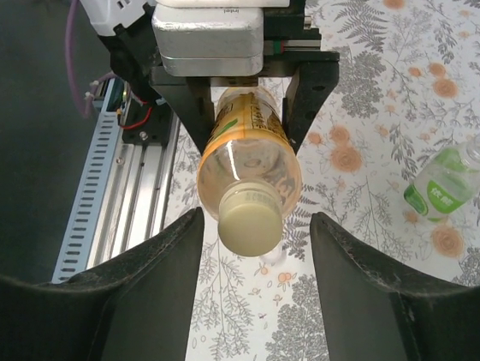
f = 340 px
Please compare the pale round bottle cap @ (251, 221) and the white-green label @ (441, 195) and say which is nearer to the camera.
The pale round bottle cap
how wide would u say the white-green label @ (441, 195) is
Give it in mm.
37 millimeters
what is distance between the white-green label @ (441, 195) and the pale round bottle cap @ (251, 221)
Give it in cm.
31.0 centimeters
